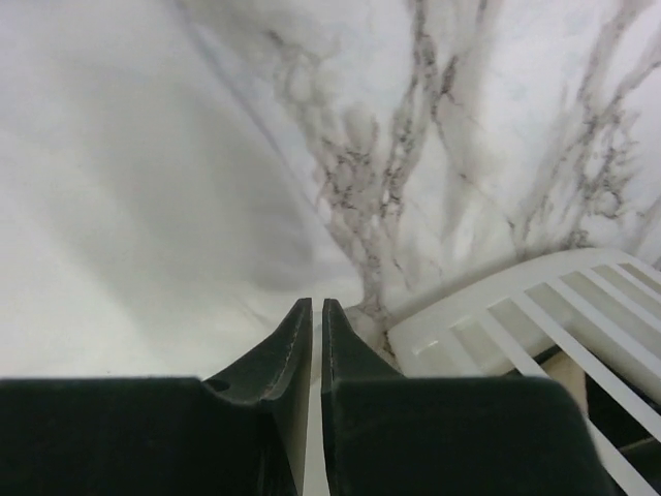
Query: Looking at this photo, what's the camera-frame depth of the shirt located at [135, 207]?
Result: 14.3cm
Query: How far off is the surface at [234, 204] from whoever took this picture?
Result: 15.6cm
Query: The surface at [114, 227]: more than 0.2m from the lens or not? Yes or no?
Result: no
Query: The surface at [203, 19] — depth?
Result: 11.7cm
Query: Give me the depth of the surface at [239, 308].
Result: 18.6cm
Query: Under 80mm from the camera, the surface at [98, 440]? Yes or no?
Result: yes
